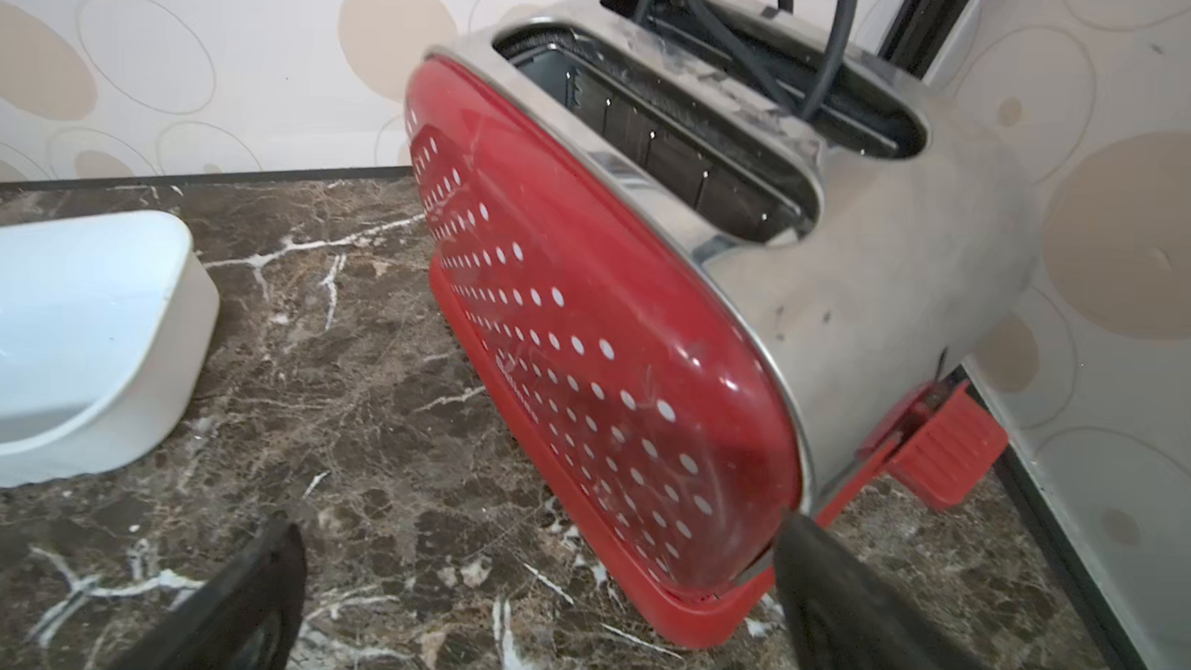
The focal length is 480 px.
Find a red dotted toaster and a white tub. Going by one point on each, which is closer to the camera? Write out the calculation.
Red dotted toaster: at (719, 281), depth ≈ 12.6 cm
White tub: at (35, 334), depth ≈ 35.5 cm
Compare the depths: 12.6 < 35.5
Closer to the camera: red dotted toaster
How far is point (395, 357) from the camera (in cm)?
33.9
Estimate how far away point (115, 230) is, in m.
0.34
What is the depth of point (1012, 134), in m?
0.33
